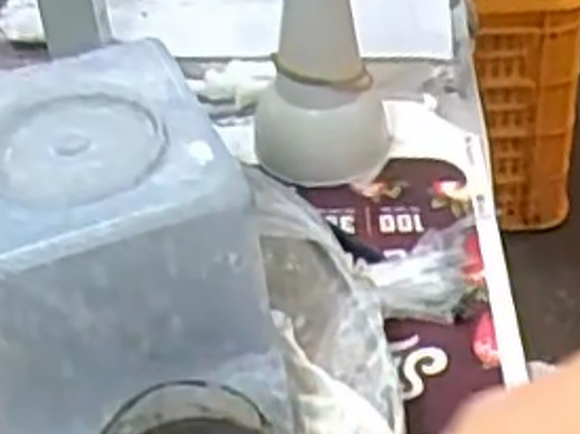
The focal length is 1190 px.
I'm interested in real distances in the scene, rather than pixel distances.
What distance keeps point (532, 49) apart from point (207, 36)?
2.663 feet

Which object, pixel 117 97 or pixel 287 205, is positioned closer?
pixel 117 97

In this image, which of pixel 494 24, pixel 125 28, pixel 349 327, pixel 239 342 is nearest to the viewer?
pixel 239 342

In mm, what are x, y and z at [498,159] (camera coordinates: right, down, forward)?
(286, -80, 1610)

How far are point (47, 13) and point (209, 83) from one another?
10.3 centimetres

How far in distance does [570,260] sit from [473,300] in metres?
1.282

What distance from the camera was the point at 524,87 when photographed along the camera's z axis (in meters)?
1.520

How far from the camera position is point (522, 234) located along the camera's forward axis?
1.716m

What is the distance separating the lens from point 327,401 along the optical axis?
0.466 m

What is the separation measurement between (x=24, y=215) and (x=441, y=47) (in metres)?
0.370

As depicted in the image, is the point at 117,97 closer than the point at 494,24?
Yes

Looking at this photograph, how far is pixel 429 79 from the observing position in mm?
673

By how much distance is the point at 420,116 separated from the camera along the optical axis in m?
0.647

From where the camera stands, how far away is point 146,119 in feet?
1.392

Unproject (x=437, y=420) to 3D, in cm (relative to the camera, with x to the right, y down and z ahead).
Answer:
(6.3, 8.7, 50.5)

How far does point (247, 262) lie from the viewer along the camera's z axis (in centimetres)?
40.6

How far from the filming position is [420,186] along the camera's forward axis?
0.605 metres

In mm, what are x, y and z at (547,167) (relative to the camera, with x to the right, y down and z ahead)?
(357, -69, 1625)

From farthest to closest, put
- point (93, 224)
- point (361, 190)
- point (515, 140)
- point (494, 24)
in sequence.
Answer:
point (515, 140), point (494, 24), point (361, 190), point (93, 224)

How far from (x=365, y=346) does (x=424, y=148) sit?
7.03 inches

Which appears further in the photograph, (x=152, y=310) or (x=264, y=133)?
(x=264, y=133)

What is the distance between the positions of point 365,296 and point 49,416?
150mm

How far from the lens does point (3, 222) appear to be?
1.267 feet
